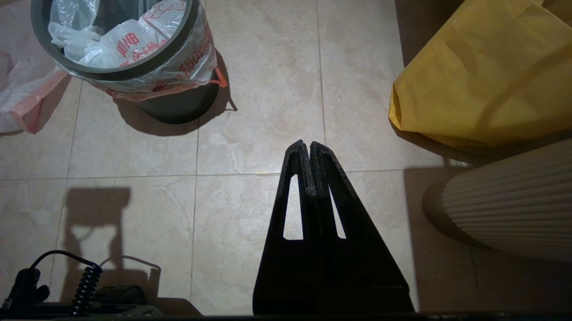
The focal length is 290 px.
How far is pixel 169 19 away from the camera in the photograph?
46.3 centimetres

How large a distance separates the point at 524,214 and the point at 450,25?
0.315 metres

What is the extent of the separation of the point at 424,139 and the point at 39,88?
0.917m

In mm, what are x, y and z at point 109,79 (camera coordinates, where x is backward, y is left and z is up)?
(-439, 272, 127)

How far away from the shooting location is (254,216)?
649 mm

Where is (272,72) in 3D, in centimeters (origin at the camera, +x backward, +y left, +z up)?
(-73.2, 3.7, 22.5)

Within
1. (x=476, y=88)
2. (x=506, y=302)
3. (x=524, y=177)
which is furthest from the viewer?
(x=506, y=302)

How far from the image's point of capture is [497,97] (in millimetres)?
455

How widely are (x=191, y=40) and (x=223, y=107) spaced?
0.826 feet

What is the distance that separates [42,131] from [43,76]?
0.137 meters

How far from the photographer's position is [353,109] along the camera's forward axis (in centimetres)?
70.7

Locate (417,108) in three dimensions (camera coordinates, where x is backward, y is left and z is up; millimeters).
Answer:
(-595, -271, 110)

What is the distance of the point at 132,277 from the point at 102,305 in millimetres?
210

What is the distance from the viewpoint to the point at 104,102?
728mm

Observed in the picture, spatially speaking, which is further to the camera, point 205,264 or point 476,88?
point 205,264

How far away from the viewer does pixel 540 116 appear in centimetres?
41.9

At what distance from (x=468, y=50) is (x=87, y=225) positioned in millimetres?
830

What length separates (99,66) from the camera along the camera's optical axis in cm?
44.5

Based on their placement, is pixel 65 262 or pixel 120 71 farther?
pixel 65 262

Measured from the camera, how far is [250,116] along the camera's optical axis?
27.97 inches

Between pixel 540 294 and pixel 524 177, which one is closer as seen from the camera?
pixel 524 177

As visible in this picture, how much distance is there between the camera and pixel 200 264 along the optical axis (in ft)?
2.043

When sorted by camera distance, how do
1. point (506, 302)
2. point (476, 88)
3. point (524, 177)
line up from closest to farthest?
point (524, 177) → point (476, 88) → point (506, 302)
